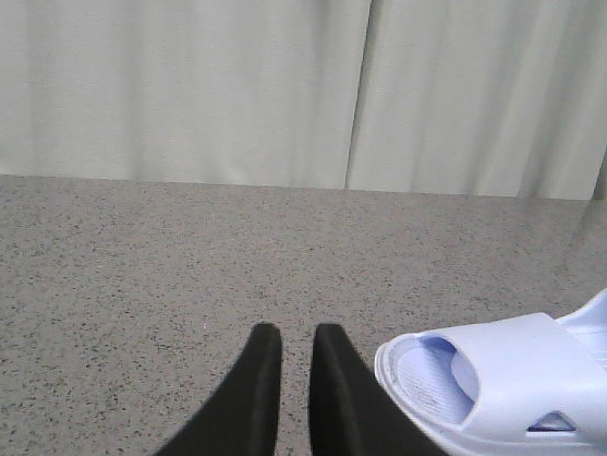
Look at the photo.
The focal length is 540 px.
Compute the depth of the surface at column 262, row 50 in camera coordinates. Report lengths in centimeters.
57 cm.
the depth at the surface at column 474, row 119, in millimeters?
687 mm.
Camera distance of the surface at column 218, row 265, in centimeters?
46 cm.
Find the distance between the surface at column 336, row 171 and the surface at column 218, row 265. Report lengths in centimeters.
25 cm.
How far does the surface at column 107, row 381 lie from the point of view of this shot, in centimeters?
32 cm.
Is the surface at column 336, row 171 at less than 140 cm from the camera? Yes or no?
Yes.
